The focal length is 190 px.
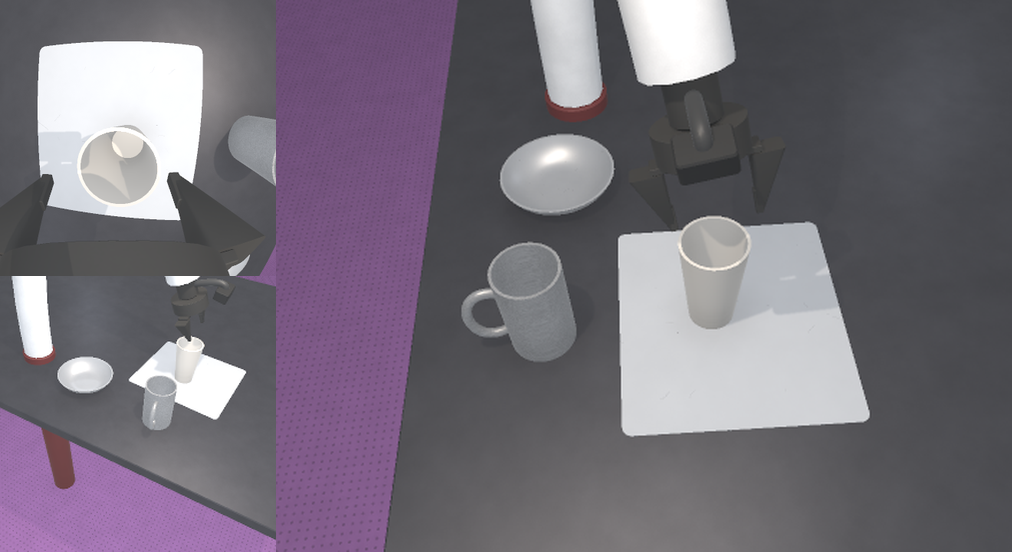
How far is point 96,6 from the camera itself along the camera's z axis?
0.227 meters

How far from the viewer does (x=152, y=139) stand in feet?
0.854

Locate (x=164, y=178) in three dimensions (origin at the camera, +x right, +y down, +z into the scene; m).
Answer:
(0.039, 0.058, 0.270)

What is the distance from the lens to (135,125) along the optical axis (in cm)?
25.7

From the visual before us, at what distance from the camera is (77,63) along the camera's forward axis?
0.795 feet

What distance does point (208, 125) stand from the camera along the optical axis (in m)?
0.256

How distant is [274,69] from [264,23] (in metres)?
0.077

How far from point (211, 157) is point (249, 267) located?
0.977ft

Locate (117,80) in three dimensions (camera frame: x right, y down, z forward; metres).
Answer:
(-0.026, -0.078, 0.246)

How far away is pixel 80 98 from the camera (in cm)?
25.1

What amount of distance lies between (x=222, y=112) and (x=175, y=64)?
0.303ft

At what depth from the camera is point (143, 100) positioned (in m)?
0.251

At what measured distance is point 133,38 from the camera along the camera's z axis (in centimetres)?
23.6

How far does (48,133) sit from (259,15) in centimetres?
39.1

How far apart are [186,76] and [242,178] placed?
0.589ft

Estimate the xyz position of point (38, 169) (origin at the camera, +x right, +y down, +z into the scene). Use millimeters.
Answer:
(-158, 51, 272)

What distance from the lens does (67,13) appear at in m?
0.228
